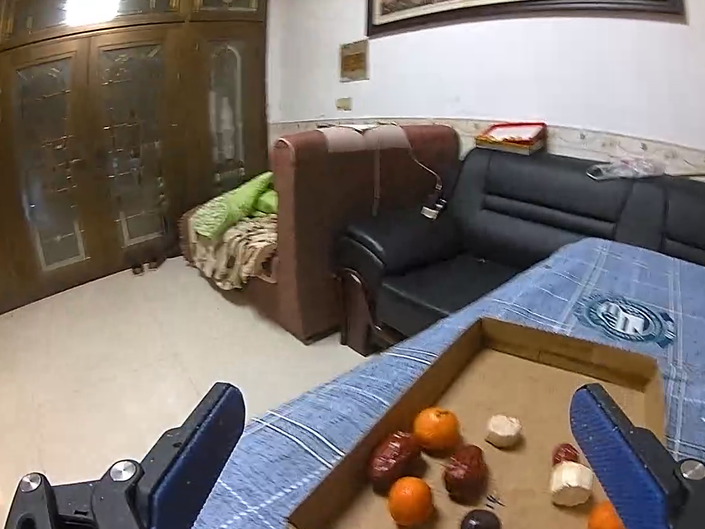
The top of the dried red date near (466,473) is 2.3 cm above the tabletop.
